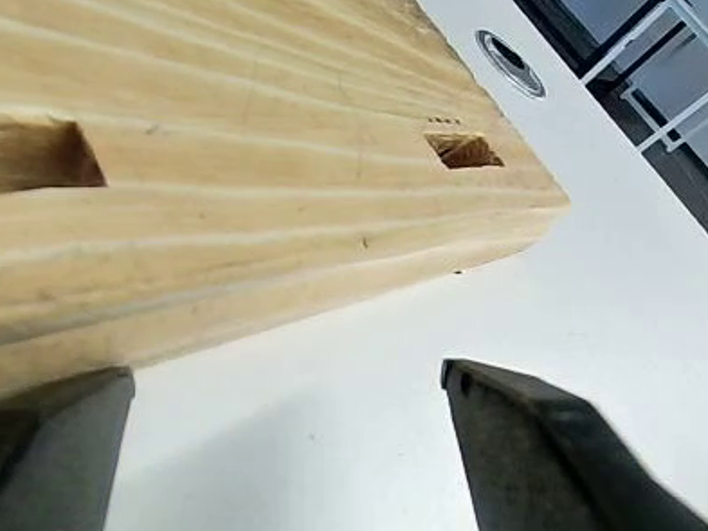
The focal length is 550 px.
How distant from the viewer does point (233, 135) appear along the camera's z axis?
0.12 metres

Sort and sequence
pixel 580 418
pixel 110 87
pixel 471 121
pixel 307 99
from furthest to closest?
pixel 471 121, pixel 307 99, pixel 110 87, pixel 580 418

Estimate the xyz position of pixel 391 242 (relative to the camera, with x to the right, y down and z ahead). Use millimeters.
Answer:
(9, -5, 135)

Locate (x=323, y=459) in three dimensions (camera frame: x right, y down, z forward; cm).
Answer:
(-0.7, 4.4, 12.1)

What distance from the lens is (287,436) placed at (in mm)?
119

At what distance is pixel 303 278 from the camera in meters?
0.12

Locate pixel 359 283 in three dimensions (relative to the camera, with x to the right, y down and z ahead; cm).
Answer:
(0.1, 0.5, 14.2)

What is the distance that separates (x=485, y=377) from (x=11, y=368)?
0.07 meters

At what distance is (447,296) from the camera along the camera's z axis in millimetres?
192

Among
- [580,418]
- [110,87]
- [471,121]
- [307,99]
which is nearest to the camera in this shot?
[580,418]

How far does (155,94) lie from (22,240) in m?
0.05

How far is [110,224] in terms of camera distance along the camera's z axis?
0.269 feet

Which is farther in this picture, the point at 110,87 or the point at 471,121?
the point at 471,121

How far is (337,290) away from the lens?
13.7 centimetres

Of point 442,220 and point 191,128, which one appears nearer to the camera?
point 191,128

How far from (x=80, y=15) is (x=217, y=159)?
0.04 m

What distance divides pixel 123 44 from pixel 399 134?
0.08 meters

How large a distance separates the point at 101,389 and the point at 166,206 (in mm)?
32

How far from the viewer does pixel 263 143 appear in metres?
0.12

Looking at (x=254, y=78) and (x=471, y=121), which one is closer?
(x=254, y=78)

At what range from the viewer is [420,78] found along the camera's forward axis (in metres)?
0.20

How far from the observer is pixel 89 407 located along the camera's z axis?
0.246ft

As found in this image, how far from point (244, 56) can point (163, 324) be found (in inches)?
3.01
